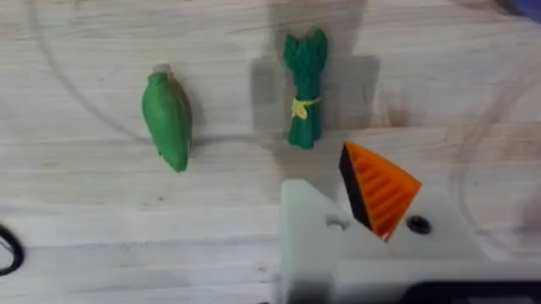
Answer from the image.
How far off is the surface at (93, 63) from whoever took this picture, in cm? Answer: around 26.1 centimeters
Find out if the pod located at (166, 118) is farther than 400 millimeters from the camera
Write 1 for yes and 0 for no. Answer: 0
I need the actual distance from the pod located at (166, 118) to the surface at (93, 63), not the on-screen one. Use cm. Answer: around 8.3 centimeters
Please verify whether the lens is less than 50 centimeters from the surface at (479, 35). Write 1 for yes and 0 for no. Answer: 1
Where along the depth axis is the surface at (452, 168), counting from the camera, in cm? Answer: around 31.9 centimeters
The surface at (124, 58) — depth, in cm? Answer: around 26.0 centimeters
